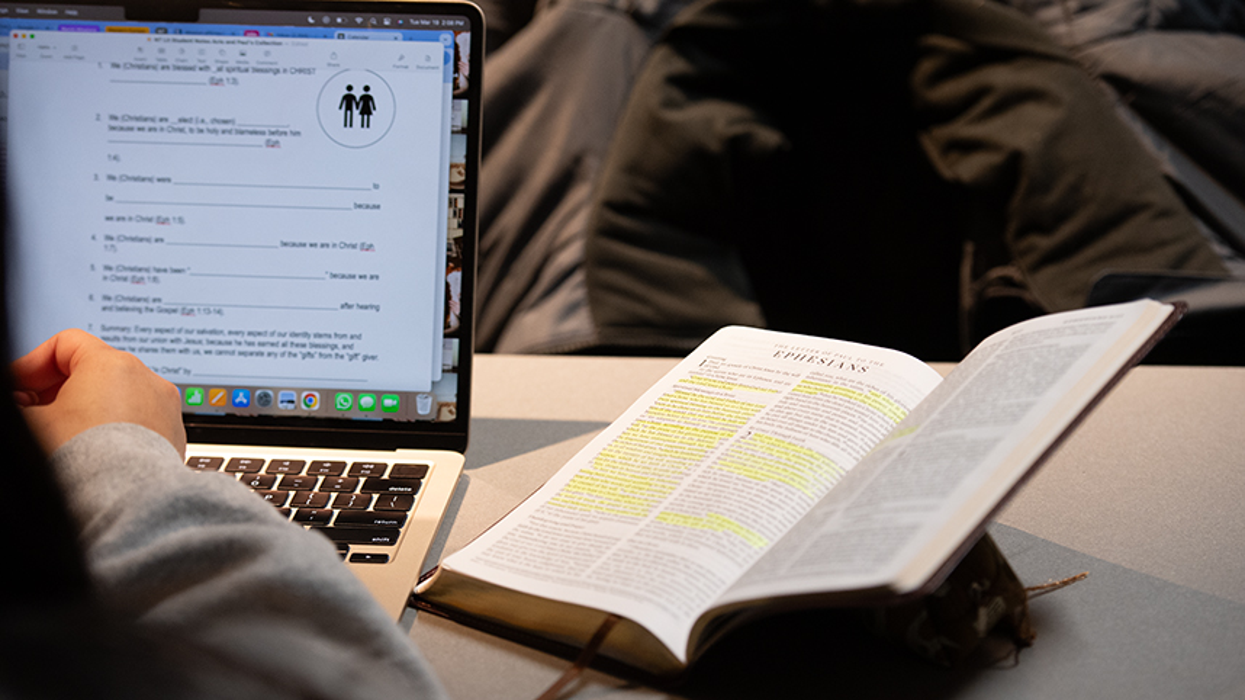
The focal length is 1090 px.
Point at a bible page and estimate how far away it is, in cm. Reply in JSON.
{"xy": [701, 477], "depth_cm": 49.9}
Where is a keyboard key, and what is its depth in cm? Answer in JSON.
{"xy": [362, 535], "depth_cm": 52.3}
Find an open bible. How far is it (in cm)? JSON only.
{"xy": [784, 487], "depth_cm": 47.9}
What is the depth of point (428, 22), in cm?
61.1
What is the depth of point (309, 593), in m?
0.375
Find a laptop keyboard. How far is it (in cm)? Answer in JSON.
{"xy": [331, 497], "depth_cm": 55.1}
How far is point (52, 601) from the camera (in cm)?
29.8
